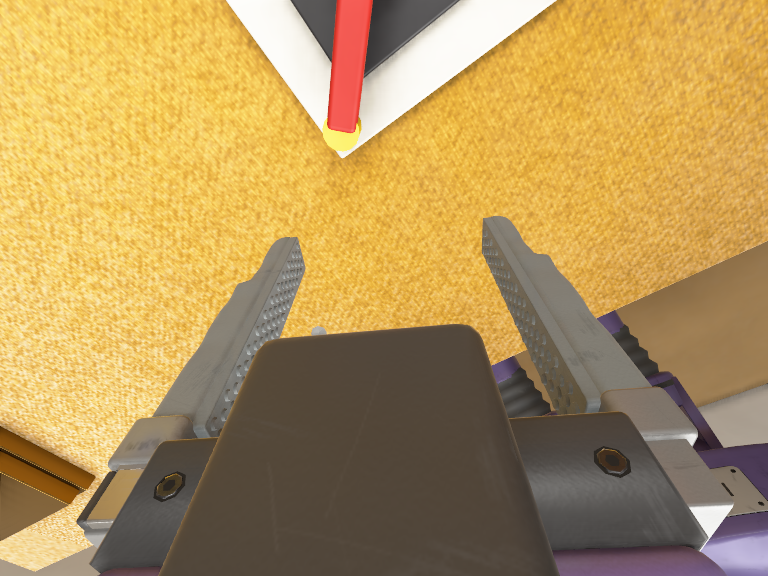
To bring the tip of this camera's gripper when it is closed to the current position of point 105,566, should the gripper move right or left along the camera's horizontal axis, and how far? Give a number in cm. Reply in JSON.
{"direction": "left", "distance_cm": 4.1}

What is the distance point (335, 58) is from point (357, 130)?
0.034 meters

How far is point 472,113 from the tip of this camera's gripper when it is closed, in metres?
0.129

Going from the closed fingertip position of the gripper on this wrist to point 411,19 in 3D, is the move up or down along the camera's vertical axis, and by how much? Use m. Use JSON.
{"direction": "up", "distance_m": 0.125}

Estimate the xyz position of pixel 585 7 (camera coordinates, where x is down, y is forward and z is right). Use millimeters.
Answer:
(-158, 210, 114)

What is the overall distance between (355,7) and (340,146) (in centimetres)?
6.2

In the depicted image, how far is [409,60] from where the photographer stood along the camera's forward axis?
217 mm

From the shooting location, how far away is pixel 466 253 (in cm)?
29.3

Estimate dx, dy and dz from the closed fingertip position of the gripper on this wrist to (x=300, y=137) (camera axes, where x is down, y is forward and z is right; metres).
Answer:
(-0.081, 0.081, -0.059)

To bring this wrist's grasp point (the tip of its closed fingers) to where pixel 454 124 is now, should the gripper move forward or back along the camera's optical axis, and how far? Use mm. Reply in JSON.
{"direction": "forward", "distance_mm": 76}

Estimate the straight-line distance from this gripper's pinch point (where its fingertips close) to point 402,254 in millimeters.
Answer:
128

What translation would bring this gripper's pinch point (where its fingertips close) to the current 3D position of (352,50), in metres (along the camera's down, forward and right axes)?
(-0.094, 0.010, -0.018)

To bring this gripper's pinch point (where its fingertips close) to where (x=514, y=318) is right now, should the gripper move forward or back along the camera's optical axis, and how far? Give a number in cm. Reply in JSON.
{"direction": "back", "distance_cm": 4.6}

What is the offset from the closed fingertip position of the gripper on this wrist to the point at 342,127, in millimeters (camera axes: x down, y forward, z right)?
(-65, 29, -25)

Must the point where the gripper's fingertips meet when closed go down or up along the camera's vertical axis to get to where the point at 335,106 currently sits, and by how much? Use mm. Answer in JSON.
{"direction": "up", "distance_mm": 73}

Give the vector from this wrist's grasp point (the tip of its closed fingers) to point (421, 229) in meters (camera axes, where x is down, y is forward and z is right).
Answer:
(-0.025, 0.115, 0.026)

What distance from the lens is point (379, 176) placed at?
262mm

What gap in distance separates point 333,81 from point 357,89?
0.040 feet

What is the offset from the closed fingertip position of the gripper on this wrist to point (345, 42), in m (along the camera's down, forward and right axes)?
(-0.096, 0.009, -0.021)

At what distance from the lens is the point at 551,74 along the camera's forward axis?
0.228 meters
